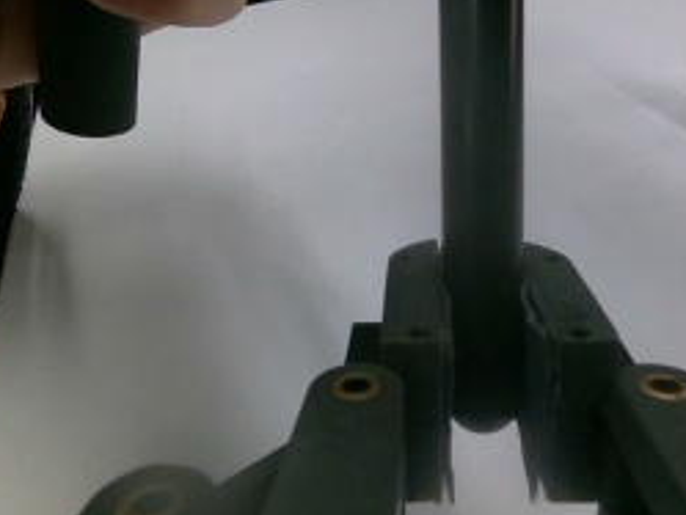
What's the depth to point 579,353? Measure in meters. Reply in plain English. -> From the lens, point 579,353 is about 0.070m away.
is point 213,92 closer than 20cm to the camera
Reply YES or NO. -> NO
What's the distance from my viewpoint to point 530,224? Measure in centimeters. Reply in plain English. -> The camera is separated from point 530,224 by 22.5cm.
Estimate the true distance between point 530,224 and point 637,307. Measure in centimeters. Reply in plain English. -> The vector from point 530,224 to point 637,307 has a length of 5.5cm.
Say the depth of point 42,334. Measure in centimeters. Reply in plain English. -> From the viewpoint of this photo, point 42,334 is 23.2cm away.
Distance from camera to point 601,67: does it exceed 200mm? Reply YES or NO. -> YES
